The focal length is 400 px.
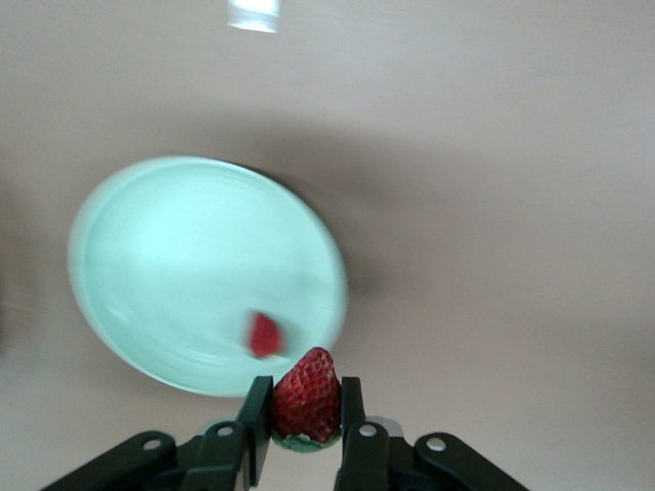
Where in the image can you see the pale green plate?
(184, 256)

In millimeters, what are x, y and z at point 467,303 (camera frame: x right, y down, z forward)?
(110, 43, 320)

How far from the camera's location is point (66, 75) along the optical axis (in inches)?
10.34

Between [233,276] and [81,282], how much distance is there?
111 mm

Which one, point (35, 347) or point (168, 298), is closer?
point (168, 298)

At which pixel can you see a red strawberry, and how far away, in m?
[305,392], 0.143 m

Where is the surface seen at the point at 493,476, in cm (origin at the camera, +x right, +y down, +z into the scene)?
(4.0, 5.5, 9.5)

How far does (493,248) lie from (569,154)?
82 mm

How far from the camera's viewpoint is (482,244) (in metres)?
0.301

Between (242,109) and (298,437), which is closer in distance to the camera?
(298,437)

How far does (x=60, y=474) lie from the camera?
0.409 metres

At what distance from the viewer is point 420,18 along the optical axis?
245 millimetres

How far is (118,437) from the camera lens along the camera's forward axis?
0.387 metres

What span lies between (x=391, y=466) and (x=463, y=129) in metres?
0.228

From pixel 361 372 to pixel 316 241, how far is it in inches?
5.32

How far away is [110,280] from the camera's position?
30.6 cm

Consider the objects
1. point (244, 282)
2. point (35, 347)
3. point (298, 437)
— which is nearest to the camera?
point (298, 437)

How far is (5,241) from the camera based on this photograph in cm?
31.0

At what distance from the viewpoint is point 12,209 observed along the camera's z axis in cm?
30.0
